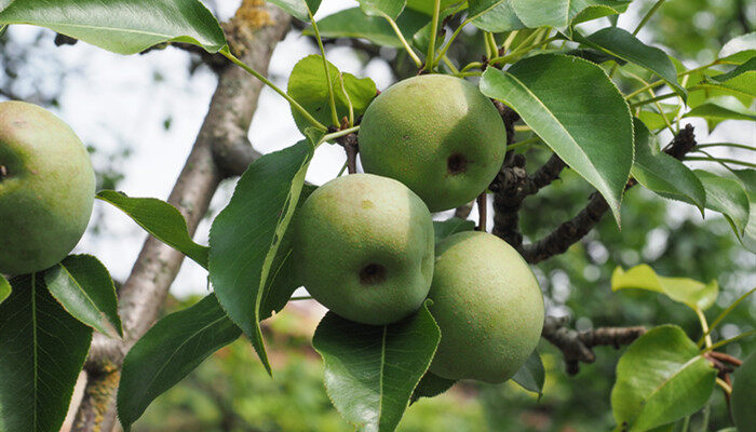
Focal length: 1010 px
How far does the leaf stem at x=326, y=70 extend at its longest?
Roughly 0.054 metres.
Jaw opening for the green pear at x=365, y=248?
Roughly 0.058 metres.
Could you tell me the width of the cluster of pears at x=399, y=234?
Roughly 0.117 metres.
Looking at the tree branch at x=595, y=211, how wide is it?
Roughly 0.011 metres.
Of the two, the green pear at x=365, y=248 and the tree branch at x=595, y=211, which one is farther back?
The tree branch.
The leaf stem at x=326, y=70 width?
Roughly 0.002 metres.
